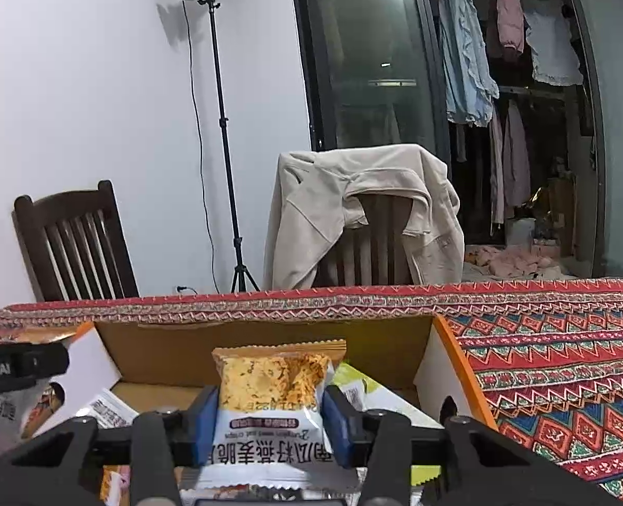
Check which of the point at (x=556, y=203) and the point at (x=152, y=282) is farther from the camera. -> Of the point at (x=556, y=203) and the point at (x=152, y=282), the one with the larger depth is the point at (x=556, y=203).
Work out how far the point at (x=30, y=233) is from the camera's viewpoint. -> The point at (x=30, y=233) appears at a camera distance of 28.1 inches.
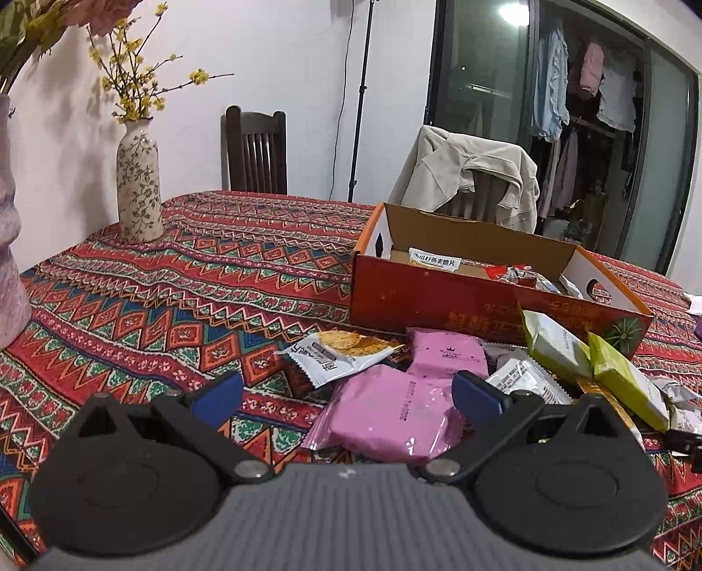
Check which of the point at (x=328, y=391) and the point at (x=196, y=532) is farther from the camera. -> Of the point at (x=328, y=391) and the point at (x=196, y=532), the one with the larger depth is the point at (x=328, y=391).
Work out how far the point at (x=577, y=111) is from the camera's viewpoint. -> The point at (x=577, y=111) appears at a camera distance of 86.2 inches.
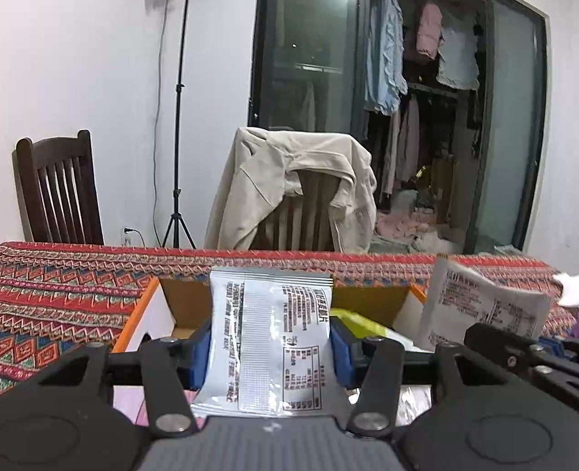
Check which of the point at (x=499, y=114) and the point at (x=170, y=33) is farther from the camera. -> Of the point at (x=499, y=114) and the point at (x=170, y=33), the one with the larger depth is the point at (x=499, y=114).
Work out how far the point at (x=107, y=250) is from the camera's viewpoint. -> The point at (x=107, y=250) appears at a camera distance of 23.8 inches.
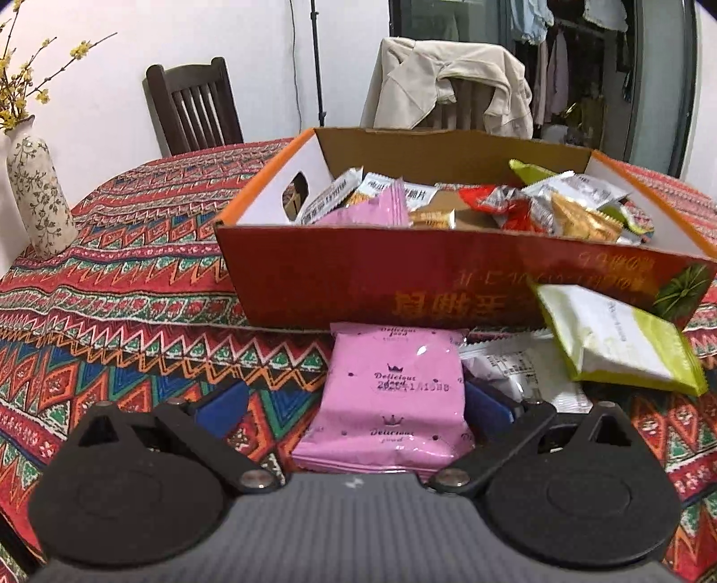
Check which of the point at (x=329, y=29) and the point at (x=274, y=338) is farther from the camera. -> Of the point at (x=329, y=29) and the point at (x=274, y=338), the one with the larger depth is the point at (x=329, y=29).
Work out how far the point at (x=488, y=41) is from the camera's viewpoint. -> The point at (x=488, y=41) appears at a camera distance of 54.6 inches.
